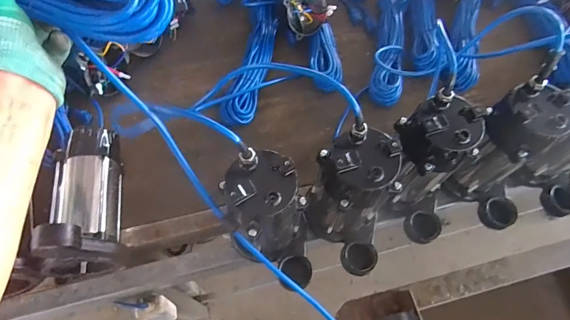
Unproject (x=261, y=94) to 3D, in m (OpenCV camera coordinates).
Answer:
(-0.047, -0.134, 0.737)

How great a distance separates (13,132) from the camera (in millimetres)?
304

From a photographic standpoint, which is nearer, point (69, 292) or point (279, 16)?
point (69, 292)

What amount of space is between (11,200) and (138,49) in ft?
1.82

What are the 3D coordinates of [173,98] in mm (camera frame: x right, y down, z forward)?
(-234, -128, 755)

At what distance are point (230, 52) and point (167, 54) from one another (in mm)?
137

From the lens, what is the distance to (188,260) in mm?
612

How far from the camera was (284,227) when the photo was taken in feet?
1.81

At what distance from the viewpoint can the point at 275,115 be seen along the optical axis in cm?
72.8

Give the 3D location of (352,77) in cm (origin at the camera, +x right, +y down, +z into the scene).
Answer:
(14.6, -17.9, 77.9)

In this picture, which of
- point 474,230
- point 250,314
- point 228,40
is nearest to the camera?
point 228,40

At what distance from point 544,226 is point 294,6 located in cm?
132.0

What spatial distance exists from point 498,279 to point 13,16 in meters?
0.74

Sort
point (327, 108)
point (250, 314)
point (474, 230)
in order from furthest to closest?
point (474, 230) > point (250, 314) > point (327, 108)

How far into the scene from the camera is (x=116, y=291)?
0.61m

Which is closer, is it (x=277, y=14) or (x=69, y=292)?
(x=69, y=292)

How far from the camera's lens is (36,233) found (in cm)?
46.7

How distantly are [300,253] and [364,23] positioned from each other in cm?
55.6

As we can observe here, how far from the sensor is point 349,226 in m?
0.59

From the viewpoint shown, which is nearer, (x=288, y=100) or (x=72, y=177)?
(x=72, y=177)

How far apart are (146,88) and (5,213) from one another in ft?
1.70

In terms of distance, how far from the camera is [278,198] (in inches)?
16.28

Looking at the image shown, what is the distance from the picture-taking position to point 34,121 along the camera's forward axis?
12.53 inches
